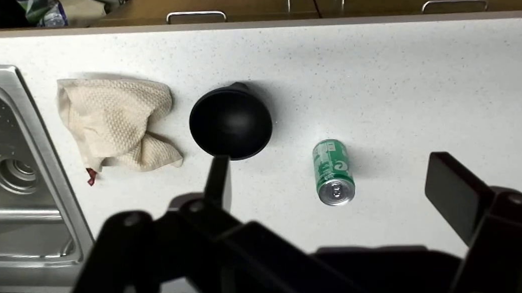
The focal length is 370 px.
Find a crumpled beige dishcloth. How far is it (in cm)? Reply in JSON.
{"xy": [116, 121], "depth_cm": 54.0}
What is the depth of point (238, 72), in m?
0.553
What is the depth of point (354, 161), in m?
0.635
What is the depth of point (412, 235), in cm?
72.6
